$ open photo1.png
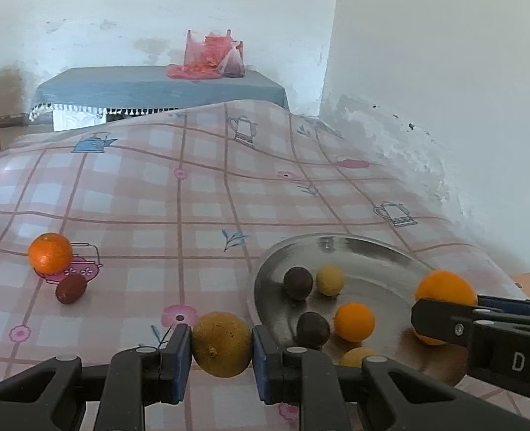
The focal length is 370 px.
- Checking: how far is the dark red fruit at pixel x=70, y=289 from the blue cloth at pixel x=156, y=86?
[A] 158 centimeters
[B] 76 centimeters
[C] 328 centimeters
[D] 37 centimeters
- A
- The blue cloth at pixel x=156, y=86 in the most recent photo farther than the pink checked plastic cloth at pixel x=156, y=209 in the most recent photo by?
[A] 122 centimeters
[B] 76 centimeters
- A
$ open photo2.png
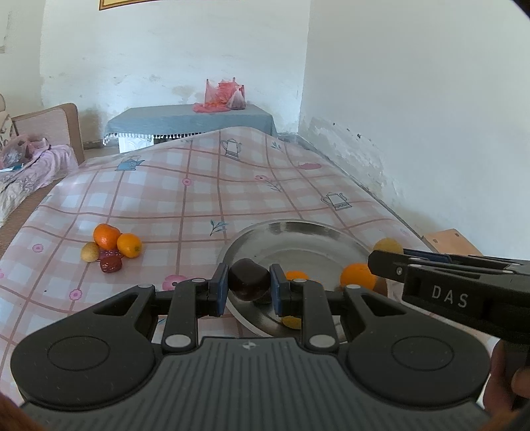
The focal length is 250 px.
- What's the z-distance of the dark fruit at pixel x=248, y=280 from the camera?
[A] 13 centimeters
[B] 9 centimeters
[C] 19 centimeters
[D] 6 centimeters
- A
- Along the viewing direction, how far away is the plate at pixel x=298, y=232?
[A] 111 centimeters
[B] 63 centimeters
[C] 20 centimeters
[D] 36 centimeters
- D
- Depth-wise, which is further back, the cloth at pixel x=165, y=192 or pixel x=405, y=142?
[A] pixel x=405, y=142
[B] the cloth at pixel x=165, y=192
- A
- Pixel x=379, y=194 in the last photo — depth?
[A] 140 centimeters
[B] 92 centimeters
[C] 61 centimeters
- A
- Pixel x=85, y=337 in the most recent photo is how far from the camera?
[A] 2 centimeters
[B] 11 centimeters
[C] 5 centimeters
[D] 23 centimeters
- C
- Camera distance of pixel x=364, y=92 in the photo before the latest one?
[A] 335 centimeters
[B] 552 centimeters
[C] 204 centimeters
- C
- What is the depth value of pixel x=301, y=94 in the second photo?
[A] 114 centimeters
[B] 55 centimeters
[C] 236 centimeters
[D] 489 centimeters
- C
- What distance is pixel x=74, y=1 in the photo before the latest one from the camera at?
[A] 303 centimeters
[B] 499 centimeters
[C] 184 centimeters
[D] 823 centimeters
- C
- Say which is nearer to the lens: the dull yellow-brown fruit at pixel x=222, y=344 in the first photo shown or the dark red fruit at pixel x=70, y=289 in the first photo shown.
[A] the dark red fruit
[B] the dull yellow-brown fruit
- B
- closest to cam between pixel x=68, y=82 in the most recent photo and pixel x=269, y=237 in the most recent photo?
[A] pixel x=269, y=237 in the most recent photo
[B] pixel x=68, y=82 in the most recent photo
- A
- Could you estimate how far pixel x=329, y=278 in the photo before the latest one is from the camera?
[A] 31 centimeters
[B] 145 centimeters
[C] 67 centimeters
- A
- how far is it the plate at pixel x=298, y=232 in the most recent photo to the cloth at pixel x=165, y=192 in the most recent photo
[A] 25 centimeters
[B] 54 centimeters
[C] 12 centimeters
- A
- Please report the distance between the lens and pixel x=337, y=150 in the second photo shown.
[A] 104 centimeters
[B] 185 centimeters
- B
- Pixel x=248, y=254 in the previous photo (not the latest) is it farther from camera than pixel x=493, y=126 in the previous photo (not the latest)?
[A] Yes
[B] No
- B
